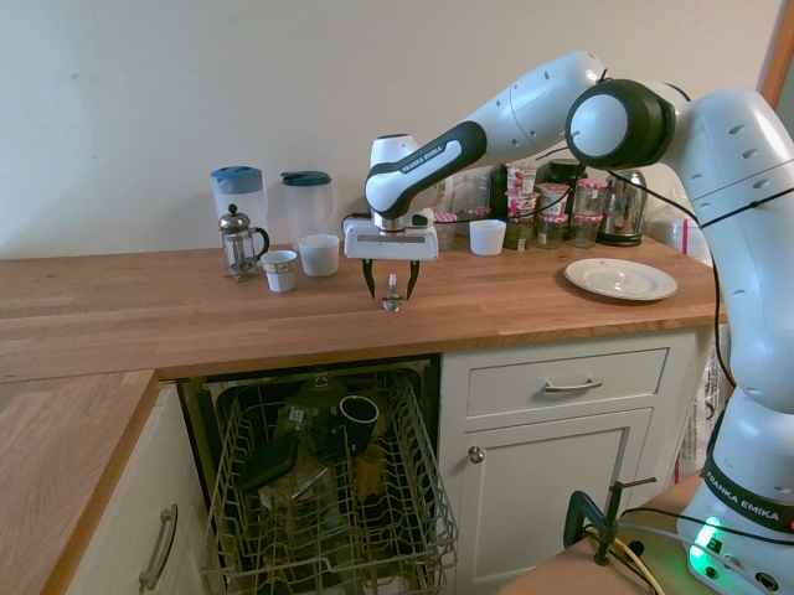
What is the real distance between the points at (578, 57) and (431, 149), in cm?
23.8
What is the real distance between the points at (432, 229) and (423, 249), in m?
0.049
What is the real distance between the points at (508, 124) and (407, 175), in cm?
17.9
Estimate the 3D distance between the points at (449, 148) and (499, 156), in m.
0.076
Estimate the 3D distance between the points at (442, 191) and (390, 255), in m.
0.202
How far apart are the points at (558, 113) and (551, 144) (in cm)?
6.1
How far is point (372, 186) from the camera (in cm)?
85.5
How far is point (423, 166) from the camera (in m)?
0.791
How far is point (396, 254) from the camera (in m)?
1.051
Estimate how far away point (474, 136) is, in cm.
73.1
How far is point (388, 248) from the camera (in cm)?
104.7
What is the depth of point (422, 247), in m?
1.040
